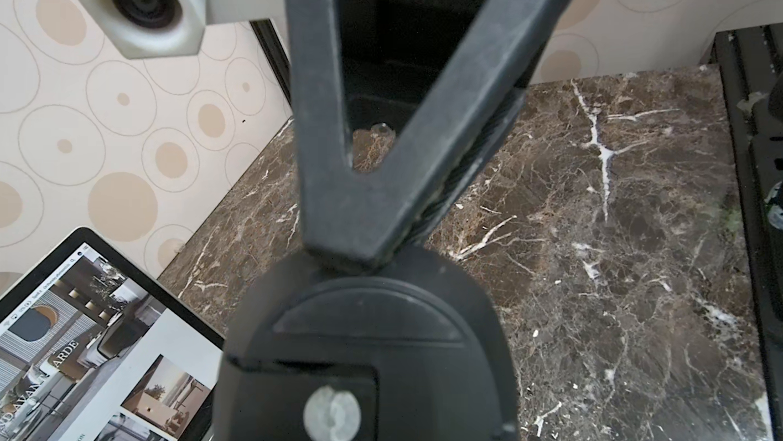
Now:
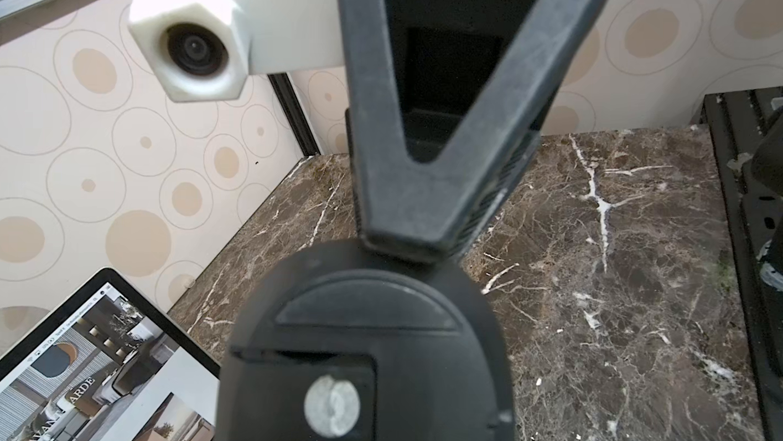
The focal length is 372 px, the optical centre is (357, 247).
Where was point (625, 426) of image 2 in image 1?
[622, 374]
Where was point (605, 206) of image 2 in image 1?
[607, 154]
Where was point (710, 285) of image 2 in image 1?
[714, 230]
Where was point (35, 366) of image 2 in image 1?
[13, 330]
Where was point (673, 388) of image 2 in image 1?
[672, 335]
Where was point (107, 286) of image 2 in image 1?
[84, 247]
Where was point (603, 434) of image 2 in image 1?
[601, 383]
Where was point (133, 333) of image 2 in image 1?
[116, 295]
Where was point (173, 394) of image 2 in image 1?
[162, 356]
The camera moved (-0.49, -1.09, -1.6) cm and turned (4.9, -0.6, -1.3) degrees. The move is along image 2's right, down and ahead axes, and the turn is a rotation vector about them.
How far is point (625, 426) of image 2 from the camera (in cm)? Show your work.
Same point in image 1: (622, 374)
Lens distortion: small, but non-square pixels can throw off triangulation
Estimated depth ≈ 28.9 cm
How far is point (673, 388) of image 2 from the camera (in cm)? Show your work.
Same point in image 1: (672, 335)
Lens distortion: small, but non-square pixels can throw off triangulation
Estimated depth ≈ 29.5 cm
